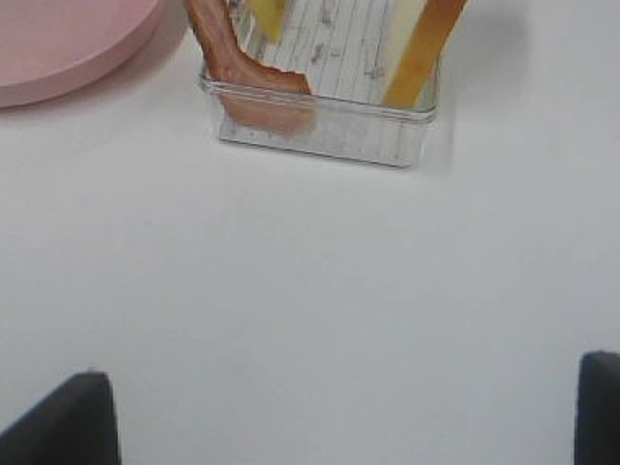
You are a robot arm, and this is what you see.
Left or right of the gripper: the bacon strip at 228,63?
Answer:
Left.
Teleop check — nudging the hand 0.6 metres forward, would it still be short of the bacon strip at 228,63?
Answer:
No.
